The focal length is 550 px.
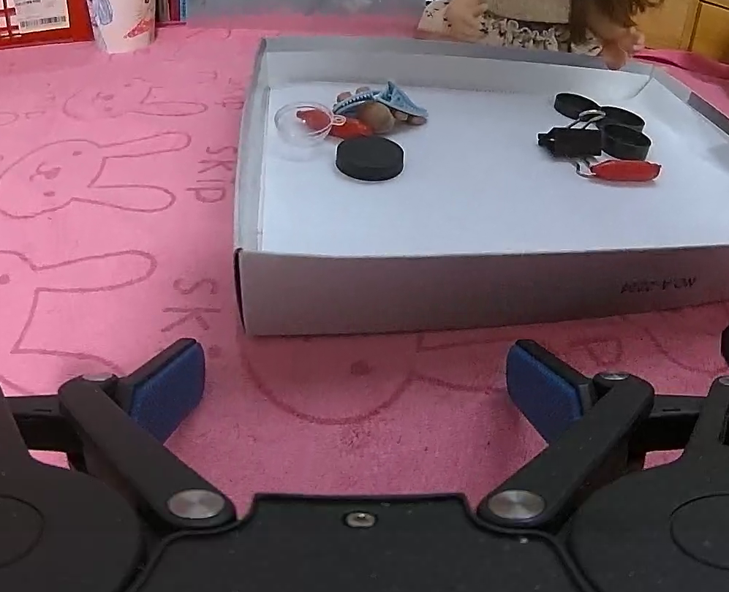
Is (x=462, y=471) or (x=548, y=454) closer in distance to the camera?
(x=548, y=454)

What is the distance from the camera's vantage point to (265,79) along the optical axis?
321 millimetres

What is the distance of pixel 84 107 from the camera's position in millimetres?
308

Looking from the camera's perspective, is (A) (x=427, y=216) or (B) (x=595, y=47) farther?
(B) (x=595, y=47)

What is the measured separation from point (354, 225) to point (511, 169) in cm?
10.1

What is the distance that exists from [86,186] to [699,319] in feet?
0.938

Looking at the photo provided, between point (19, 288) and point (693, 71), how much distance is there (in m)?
0.633

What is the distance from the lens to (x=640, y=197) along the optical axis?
26.3 cm

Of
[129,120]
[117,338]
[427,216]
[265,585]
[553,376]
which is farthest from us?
[129,120]

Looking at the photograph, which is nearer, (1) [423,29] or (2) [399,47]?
(2) [399,47]

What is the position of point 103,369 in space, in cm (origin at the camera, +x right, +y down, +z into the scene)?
(-8.4, 2.6, 16.3)

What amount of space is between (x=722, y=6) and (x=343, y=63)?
1.567 ft

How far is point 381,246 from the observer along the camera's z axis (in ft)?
0.718

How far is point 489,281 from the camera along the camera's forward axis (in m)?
0.171

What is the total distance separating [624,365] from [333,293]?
10.5 centimetres

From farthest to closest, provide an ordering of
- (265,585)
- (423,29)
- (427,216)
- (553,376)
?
(423,29) > (427,216) > (553,376) > (265,585)

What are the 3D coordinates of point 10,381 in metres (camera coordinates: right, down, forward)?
(-0.117, 0.033, 0.153)

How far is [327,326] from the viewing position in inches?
7.00

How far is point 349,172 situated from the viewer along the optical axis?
0.835ft

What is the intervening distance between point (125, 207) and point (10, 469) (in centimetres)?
18.9

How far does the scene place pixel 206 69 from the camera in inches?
14.46

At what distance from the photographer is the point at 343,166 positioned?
25.6cm

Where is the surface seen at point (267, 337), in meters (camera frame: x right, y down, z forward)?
(-0.032, 0.014, 0.180)
